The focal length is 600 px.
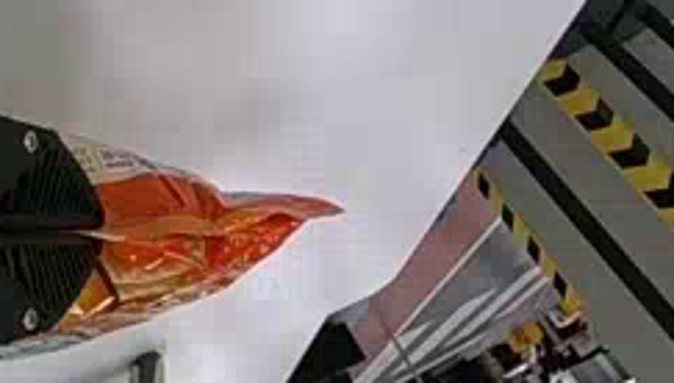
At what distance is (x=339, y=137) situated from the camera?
43.9cm

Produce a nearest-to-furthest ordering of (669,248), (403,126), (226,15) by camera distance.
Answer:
(226,15), (403,126), (669,248)

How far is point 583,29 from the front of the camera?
2275 mm

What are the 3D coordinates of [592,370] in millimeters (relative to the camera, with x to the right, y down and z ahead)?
(4410, 3126, 10591)

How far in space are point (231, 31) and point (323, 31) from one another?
0.058m

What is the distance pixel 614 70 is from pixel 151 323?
2363 mm

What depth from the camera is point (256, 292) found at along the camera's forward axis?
0.603 m

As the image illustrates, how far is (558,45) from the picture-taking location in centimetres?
234.2

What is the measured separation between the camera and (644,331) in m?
2.360

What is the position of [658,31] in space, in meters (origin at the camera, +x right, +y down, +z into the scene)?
(1.243, -0.617, 2.470)

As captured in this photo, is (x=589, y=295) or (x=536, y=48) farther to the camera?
(x=589, y=295)

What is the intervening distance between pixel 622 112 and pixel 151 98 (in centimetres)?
237.0

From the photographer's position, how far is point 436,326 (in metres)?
6.388

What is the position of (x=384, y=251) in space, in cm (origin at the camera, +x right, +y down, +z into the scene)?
(5.3, 7.0, 70.4)

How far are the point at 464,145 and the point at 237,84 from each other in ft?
0.974

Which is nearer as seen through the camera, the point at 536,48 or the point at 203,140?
the point at 203,140

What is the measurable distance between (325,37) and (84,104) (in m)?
0.135

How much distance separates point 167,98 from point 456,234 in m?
3.367

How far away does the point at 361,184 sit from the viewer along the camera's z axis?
524 mm

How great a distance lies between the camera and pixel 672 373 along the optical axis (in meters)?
2.311

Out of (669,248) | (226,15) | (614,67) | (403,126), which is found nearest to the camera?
(226,15)

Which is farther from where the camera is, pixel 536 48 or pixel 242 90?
pixel 536 48

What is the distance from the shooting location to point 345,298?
2.617 ft
